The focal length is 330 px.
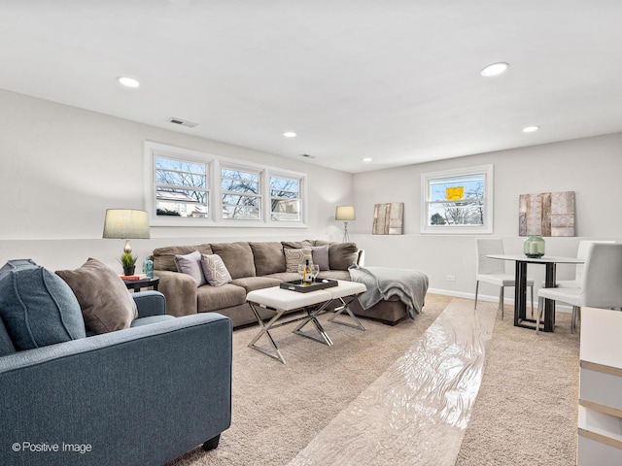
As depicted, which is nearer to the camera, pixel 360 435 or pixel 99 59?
pixel 360 435

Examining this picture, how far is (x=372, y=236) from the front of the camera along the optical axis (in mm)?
6312

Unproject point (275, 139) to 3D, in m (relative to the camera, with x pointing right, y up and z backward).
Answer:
(-0.48, 1.27, -4.41)

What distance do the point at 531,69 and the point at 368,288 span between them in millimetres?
2498

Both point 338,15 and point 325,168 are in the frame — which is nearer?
point 338,15

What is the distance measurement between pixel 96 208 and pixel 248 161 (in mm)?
2124

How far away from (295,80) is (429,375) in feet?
8.28

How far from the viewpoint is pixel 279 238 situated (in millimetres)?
5352

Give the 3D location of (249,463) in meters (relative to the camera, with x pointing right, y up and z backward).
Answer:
(-0.28, -1.06, -1.50)

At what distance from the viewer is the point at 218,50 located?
7.38 feet

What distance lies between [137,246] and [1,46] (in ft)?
6.79

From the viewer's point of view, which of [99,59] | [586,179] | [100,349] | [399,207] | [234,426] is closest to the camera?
[100,349]

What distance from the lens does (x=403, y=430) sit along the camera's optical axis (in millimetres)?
1749

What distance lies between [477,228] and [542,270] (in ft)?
3.57

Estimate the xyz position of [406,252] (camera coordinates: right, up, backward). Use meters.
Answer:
(1.72, -0.36, -5.84)

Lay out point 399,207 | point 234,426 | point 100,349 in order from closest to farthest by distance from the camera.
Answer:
point 100,349
point 234,426
point 399,207

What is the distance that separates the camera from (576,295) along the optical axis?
3.04 metres

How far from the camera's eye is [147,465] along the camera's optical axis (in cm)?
130

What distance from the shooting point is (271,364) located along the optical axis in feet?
8.50

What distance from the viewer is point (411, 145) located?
4.61 m

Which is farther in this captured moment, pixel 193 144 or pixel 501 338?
pixel 193 144

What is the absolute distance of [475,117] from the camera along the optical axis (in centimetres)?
353

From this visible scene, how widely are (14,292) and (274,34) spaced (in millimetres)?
1906
